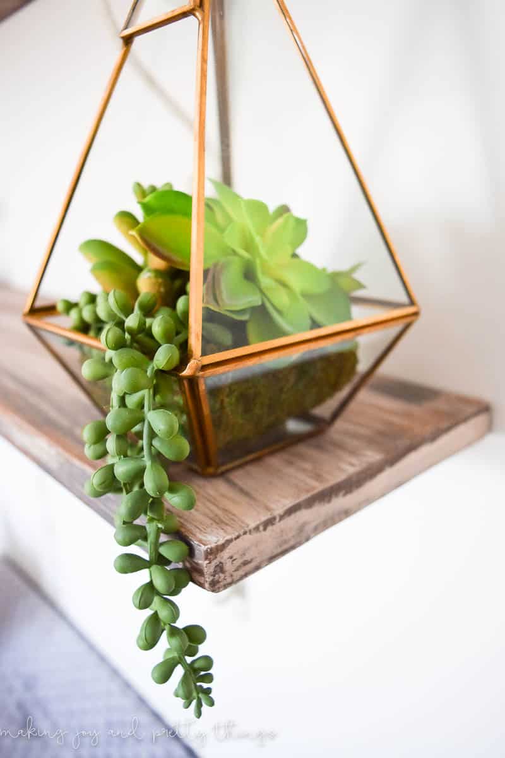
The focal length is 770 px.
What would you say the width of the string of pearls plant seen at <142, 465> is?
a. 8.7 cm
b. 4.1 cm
b. 4.1 cm
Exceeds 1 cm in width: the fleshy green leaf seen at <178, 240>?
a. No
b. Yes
b. Yes
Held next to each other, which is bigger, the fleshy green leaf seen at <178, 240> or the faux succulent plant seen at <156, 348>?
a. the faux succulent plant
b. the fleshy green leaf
a. the faux succulent plant
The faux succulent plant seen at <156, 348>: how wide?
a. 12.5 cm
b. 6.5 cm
a. 12.5 cm
